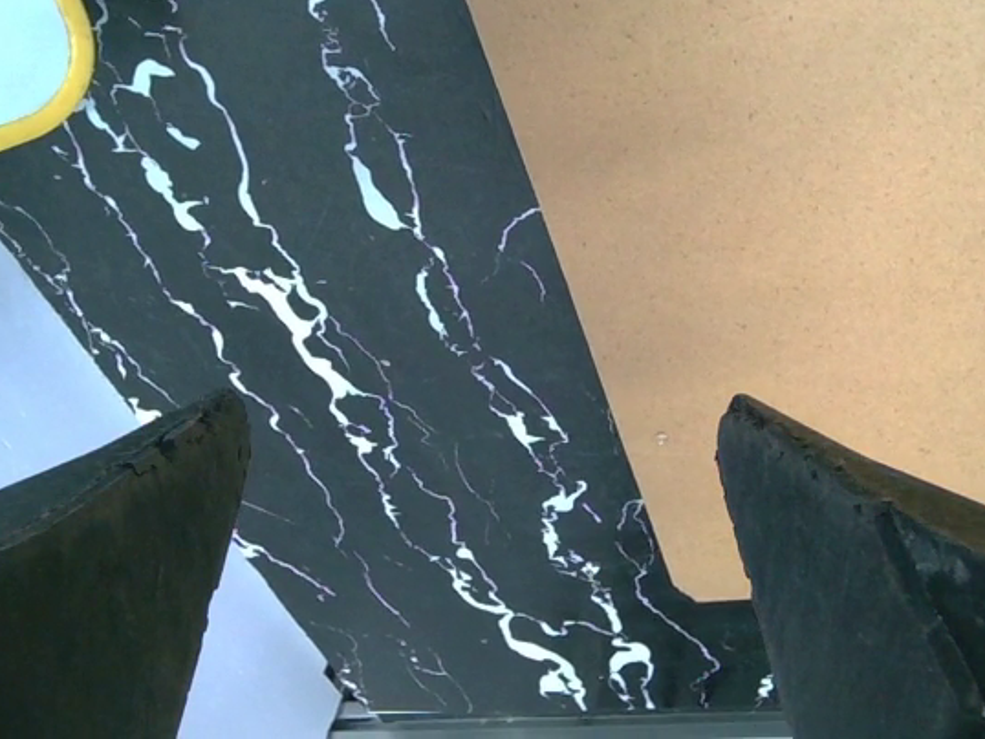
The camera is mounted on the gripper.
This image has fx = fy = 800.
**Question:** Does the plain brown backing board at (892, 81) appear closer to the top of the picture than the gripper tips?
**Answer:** yes

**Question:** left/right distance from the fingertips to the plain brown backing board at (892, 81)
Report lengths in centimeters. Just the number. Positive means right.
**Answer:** +10.2

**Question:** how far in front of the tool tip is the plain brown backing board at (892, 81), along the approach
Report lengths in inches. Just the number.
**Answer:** 3.4

